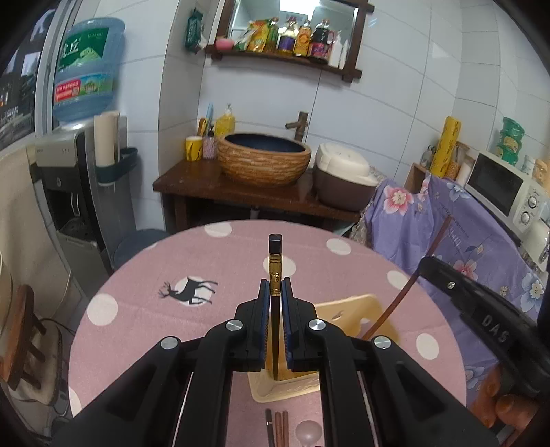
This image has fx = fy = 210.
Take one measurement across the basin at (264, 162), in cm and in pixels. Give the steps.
Actual size: about 34.8 cm
Edge pixels: (216, 155), (308, 165)
Size in the image = sqrt((308 - 216)^2 + (165 - 155)^2) = 93 px
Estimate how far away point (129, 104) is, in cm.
54.7
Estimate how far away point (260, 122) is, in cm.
97.8
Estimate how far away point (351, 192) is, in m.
0.67
